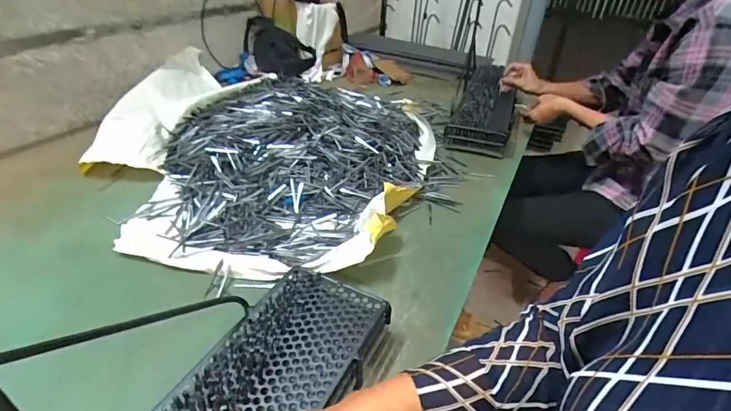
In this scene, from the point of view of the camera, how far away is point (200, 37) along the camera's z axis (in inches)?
55.24

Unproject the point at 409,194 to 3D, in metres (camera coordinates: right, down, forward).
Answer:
(0.089, -0.023, 0.797)

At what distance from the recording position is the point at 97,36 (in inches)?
48.01

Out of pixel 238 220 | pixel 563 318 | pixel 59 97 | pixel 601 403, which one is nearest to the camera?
pixel 601 403

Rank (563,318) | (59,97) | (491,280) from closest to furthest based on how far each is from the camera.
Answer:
1. (563,318)
2. (59,97)
3. (491,280)

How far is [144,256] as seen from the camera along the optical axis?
0.641 metres

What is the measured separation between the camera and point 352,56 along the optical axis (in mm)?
1547

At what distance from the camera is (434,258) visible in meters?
0.667

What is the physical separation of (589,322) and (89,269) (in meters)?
0.706

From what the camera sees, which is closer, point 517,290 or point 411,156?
point 411,156

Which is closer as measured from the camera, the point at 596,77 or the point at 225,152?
the point at 225,152

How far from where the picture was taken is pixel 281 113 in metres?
0.881

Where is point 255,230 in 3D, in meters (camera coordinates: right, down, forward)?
(-0.188, 0.043, 0.674)

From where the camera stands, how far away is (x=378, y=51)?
5.426ft

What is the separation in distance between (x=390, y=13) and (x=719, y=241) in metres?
2.533

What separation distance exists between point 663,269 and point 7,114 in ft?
4.846

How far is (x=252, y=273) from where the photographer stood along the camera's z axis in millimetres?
614

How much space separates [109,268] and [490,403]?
60.8 centimetres

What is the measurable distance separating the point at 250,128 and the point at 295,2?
83.3 cm

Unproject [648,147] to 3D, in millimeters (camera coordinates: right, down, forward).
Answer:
(591, -122, 821)

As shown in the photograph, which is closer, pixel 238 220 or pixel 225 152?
pixel 238 220

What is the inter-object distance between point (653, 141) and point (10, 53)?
160.1 centimetres

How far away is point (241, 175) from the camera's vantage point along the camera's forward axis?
30.26 inches
